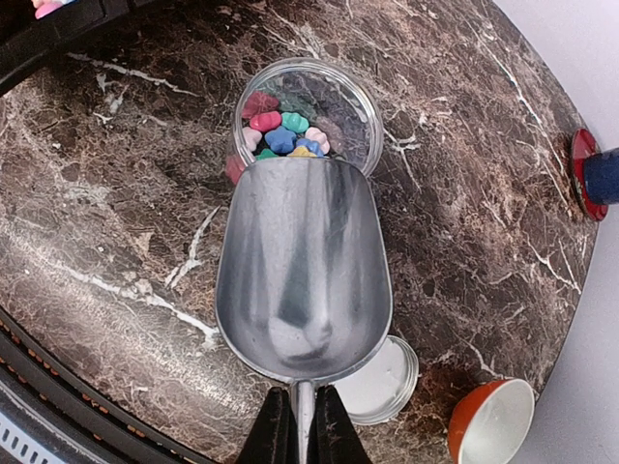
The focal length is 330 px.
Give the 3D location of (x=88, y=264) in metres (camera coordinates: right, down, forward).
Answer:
(-0.162, 0.024, 0.218)

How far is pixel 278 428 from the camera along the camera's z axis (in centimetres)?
7.0

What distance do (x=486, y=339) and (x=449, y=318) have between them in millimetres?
68

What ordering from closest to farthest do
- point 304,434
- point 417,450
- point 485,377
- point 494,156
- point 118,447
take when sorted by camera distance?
point 304,434 < point 118,447 < point 417,450 < point 485,377 < point 494,156

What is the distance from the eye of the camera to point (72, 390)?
0.21m

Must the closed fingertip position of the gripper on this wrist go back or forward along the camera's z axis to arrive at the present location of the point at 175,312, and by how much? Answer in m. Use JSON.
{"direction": "forward", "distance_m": 0.141}

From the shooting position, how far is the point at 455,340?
0.998 ft

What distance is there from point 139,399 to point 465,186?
36.8 cm

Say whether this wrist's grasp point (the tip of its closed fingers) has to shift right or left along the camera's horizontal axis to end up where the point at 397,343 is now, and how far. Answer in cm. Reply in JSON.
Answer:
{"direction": "right", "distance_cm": 8.7}

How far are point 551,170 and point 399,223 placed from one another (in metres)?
0.29

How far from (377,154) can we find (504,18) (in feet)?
1.48

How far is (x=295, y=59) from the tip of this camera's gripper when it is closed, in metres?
0.17

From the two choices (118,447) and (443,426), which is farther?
(443,426)

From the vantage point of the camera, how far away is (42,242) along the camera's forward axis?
0.21 metres

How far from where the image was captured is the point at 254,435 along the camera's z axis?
0.218 feet

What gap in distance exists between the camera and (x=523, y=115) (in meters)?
0.36

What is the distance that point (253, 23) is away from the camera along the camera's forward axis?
0.27 m

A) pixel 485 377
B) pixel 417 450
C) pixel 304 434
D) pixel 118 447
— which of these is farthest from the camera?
pixel 485 377

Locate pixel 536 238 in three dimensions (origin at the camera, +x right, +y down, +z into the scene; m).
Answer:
(0.304, 0.007, 0.353)

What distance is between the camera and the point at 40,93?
0.686 ft

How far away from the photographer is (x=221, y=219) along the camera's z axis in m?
0.25

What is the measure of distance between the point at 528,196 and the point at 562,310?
0.18 metres

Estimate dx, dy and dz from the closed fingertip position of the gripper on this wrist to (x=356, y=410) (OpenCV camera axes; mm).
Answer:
(50, 109, 173)

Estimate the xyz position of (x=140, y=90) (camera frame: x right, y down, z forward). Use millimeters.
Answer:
(-132, -118, 236)

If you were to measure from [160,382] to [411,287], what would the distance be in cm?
23.3

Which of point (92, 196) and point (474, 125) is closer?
point (92, 196)

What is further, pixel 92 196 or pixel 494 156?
pixel 494 156
